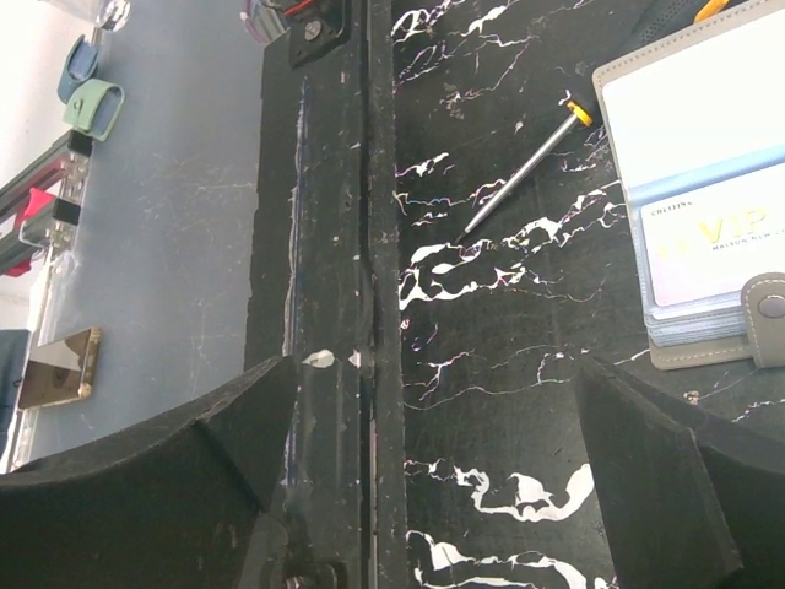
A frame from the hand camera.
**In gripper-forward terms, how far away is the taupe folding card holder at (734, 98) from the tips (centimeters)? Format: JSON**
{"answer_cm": 13.2}

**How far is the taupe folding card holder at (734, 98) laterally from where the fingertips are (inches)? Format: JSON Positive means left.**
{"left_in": -5.2}

